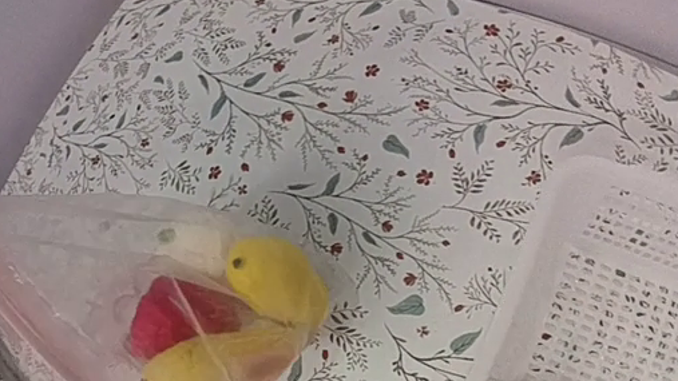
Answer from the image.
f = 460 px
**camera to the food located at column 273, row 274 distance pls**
That's 31.4 centimetres.

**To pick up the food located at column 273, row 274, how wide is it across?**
About 5.7 centimetres, judging by the image.

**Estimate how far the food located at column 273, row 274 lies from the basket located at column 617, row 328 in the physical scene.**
My estimate is 30.0 centimetres.

